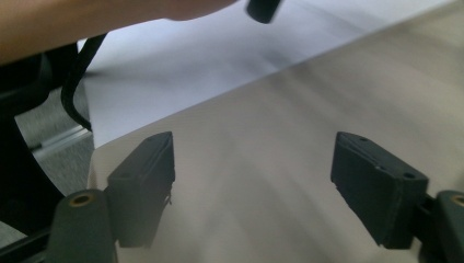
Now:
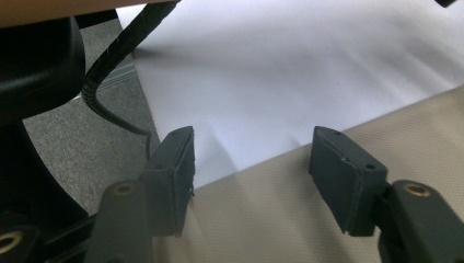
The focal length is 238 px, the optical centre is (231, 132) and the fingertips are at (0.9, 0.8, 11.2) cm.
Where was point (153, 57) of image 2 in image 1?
[99, 76]
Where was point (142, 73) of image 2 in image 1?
[88, 89]
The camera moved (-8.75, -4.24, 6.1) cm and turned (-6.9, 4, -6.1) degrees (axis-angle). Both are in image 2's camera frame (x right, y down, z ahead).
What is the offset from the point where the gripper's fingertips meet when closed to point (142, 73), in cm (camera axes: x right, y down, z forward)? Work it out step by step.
Same point in image 1: (88, 89)
Lens distortion: small
With the camera's turn undone = (88, 89) rotated by (6.9, -4, 6.1) degrees = (66, 38)
Disparity in x = 66 - 142 = -76 px
Pixels from centre = 66 - 231 = -165 px
Depth = (focal length * move right - pixels from centre * move ahead) / disparity = (238 * (-8.75) - (-165) * 6.1) / (-76) = (-2082.5 - (-1006.5)) / (-76) = -1076 / (-76) = 14.2 cm
Right of the camera = (x - centre x) * depth / focal length = (142 - 231) * 14.2 / 238 = -5.3 cm
Down from the camera = (y - centre y) * depth / focal length = (73 - 132) * 14.2 / 238 = -3.5 cm
From the fingertips = (right, down, depth) - fingertips = (-5.3, -3.5, 14.2) - (0.9, 0.8, 11.2) = (-6.2, -4.3, 3.0) cm
Between the fingers? no
